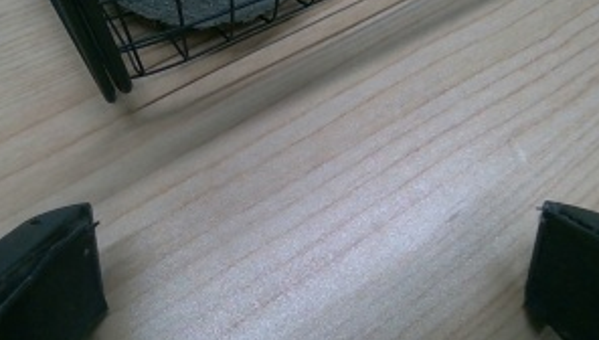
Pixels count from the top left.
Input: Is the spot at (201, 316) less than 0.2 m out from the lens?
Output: yes
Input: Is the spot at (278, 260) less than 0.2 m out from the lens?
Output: yes
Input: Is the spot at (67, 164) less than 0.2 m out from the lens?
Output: yes
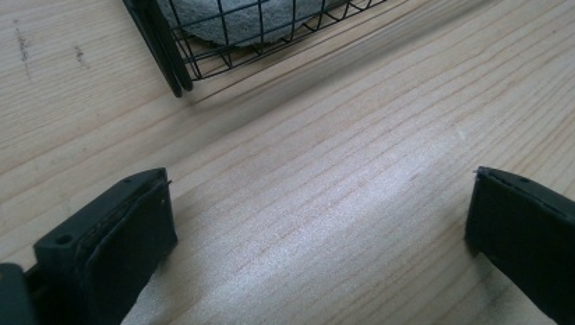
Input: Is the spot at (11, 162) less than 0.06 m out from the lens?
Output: no
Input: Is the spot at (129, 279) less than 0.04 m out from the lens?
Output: no
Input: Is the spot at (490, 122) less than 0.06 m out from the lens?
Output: no
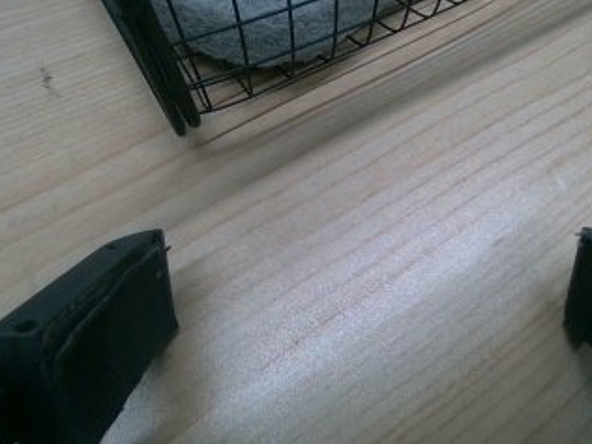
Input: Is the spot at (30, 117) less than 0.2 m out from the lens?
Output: yes
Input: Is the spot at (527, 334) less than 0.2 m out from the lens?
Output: yes
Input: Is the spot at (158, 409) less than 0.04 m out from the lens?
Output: no
